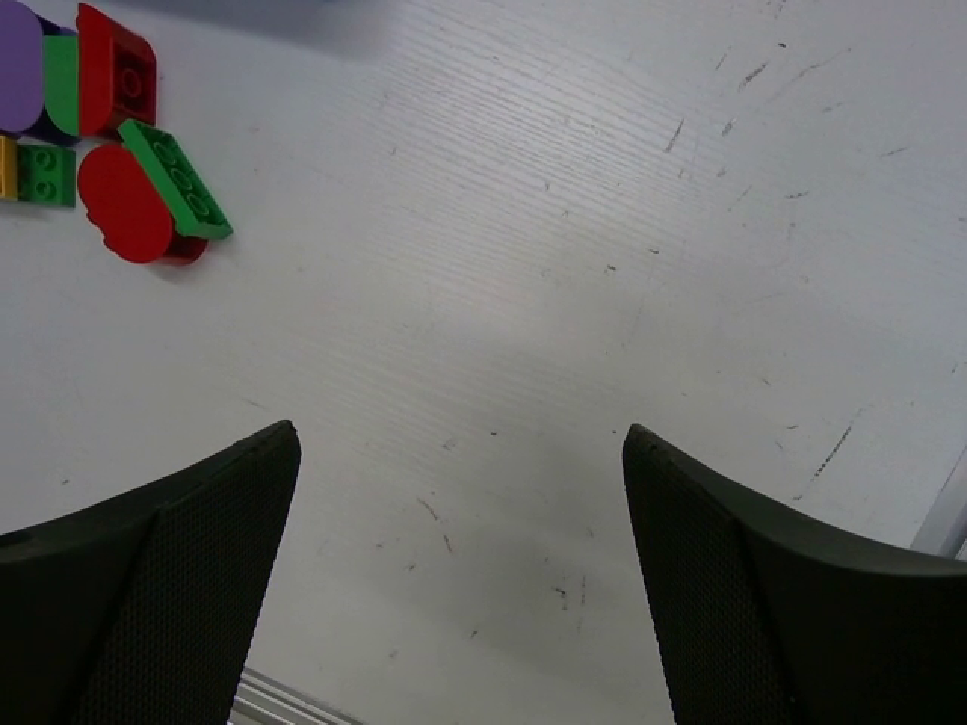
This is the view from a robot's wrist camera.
To crop this photo so the green block at (156,150) is cut out but the yellow brick at (5,195) stays in, which side should be trimmed: left or right?
A. left
B. right
B. right
If the robot's rightward approach in the camera view was meant to end in line with the green brick at (58,46), which error did it make, stopped short or overshot?
A. stopped short
B. overshot
B. overshot
Rotate the picture so its right edge becomes the top. Is the green block at (156,150) now above or below the yellow brick at (5,195)?
A. above
B. below
A. above
